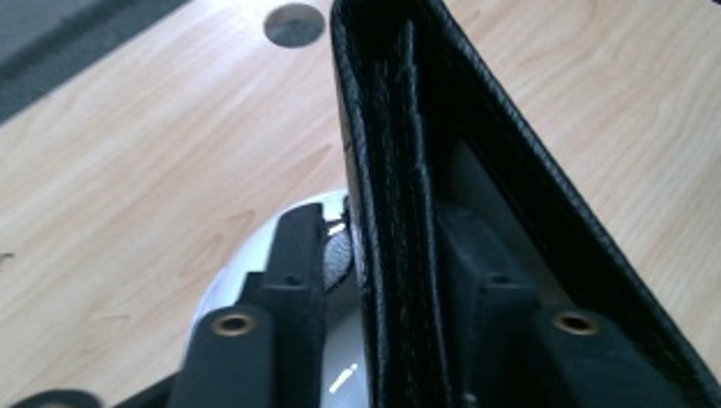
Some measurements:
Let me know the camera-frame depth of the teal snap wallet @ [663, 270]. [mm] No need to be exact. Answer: not in frame
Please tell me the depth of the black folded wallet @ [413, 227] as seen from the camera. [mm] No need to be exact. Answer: about 86 mm
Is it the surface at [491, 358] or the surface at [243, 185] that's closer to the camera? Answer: the surface at [491, 358]
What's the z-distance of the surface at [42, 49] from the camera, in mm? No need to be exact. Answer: about 1155 mm
